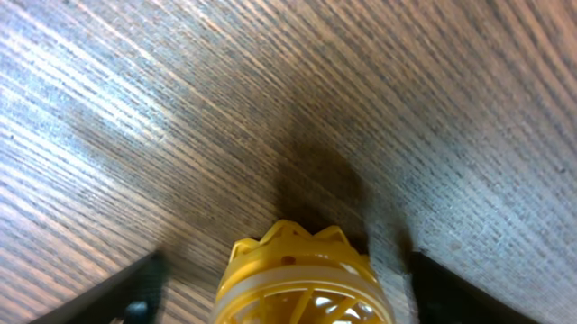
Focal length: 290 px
| side shift to align with the yellow ribbed toy near (299, 279) | right by 0.3 cm |
